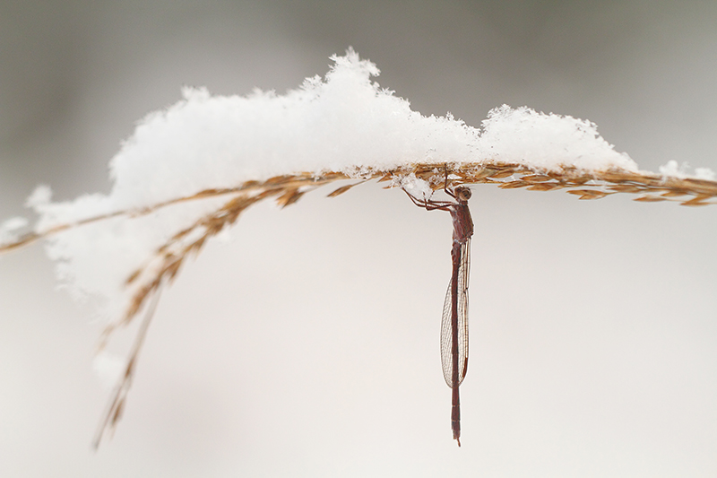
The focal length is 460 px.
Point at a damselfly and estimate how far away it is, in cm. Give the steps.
Position in the image: (454, 295)
Edge pixels: (446, 171), (460, 443)
Apparent size = sqrt((460 - 446)^2 + (443 - 171)^2) = 272 px
True size: about 3.8 cm
Distance = focal length * true size / apparent size = 460 * 3.8 / 272 = 6.4 cm
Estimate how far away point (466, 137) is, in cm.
4.0
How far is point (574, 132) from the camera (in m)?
0.040
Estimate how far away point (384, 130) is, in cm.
3.8
